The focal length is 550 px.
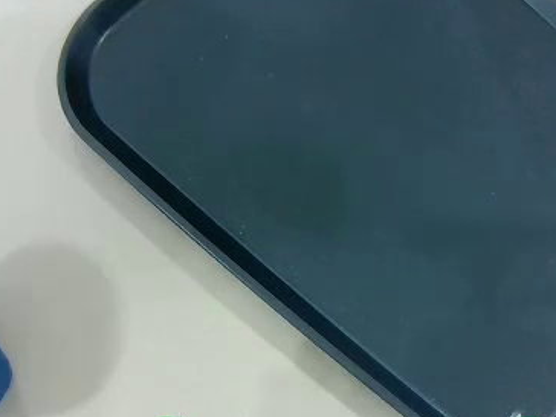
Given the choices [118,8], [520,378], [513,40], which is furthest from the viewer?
[513,40]

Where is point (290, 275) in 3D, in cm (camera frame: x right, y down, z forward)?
(0.6, 3.2, 26.1)

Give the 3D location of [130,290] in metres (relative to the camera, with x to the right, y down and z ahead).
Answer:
(-0.071, 0.038, 0.257)

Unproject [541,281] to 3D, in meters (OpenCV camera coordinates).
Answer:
(0.141, 0.038, 0.269)

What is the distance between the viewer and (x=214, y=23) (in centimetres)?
29.3

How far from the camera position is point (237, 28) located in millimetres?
293

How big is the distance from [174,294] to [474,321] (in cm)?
14.9

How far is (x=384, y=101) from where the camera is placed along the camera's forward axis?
0.29m

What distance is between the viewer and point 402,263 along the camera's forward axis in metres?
0.27

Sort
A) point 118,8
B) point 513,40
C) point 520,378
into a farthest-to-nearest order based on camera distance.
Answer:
point 513,40 > point 118,8 > point 520,378

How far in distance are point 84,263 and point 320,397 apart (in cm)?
13.1

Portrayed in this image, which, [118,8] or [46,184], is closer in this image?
[46,184]

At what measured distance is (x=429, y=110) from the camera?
0.29 metres

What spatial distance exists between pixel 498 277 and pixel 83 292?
21.0 centimetres

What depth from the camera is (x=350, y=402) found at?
0.25 meters

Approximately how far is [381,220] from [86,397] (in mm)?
169

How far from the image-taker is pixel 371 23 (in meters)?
0.30

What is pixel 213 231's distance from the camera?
261mm

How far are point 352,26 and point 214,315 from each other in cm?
17.4

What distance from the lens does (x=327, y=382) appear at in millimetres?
252

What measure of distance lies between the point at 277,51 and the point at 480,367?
197 mm

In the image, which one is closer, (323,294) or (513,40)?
(323,294)
